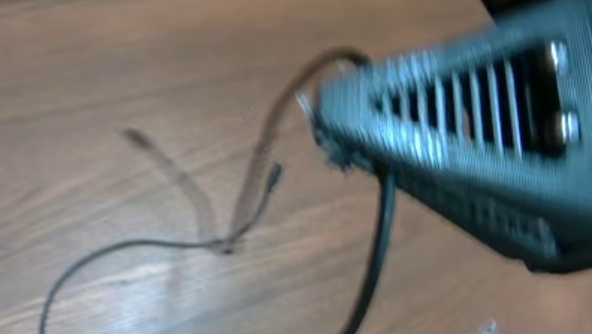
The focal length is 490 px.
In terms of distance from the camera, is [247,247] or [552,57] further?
[247,247]

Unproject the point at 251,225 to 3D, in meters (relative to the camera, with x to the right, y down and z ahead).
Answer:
(-0.054, 0.070, 0.578)

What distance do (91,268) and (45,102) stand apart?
0.21 meters

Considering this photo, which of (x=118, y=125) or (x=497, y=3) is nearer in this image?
(x=497, y=3)

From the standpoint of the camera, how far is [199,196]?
0.57 metres

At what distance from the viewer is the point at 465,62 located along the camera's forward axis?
145 mm

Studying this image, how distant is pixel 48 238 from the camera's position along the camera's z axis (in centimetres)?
48.5

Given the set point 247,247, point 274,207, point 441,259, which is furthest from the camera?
point 441,259

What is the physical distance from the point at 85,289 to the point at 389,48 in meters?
0.58

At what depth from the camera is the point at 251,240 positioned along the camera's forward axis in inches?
22.42

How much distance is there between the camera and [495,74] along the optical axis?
148mm

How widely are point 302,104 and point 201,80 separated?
0.473 feet

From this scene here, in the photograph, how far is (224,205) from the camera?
57.6 cm

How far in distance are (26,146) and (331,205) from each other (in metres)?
0.37

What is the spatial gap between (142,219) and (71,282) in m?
0.10

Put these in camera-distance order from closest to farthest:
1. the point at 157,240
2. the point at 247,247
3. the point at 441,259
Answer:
1. the point at 157,240
2. the point at 247,247
3. the point at 441,259

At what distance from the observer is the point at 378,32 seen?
2.683ft

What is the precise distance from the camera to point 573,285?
0.72m

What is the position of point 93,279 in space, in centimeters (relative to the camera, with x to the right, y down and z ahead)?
(-21.1, 11.7, 48.4)

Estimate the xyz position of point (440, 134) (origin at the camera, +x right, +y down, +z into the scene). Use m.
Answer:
(0.041, -0.009, 0.142)

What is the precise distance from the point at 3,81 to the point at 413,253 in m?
0.55

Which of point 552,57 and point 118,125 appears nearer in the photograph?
point 552,57

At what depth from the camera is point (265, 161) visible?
0.63 m
